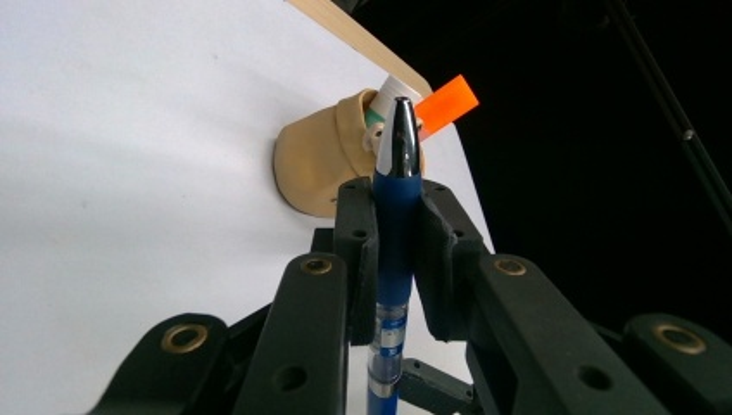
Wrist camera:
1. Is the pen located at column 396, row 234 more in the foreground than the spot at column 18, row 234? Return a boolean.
True
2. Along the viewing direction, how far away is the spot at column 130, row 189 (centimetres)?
18.0 centimetres
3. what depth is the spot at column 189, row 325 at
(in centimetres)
5.9 centimetres
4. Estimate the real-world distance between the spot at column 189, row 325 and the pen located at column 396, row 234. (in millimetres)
57 millimetres
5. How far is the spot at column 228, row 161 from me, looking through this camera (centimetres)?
23.4 centimetres
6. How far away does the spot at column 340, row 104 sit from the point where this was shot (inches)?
9.4 inches
